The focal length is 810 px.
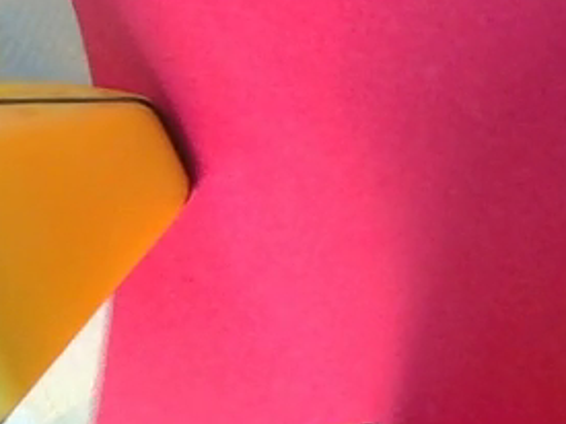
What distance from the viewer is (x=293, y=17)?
84 millimetres

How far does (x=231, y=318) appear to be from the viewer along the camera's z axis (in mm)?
132

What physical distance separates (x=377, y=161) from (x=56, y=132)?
0.136 feet

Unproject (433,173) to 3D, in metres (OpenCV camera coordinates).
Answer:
(0.015, -0.004, 0.078)

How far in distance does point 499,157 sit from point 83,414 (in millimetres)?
204

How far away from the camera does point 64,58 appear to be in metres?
0.131

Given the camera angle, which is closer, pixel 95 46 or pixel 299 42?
pixel 299 42

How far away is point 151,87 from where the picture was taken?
0.115 metres

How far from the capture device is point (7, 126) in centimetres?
9.8

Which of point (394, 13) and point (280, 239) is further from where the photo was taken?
point (280, 239)

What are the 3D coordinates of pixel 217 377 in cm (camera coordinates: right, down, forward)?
(-1.2, 3.0, 15.0)

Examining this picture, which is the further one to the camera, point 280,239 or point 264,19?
point 280,239

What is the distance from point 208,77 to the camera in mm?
102

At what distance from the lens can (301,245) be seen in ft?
0.343

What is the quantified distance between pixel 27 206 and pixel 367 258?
0.040m

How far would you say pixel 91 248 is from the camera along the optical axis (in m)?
0.106

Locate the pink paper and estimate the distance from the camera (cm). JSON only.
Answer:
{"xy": [460, 25], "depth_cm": 6.7}
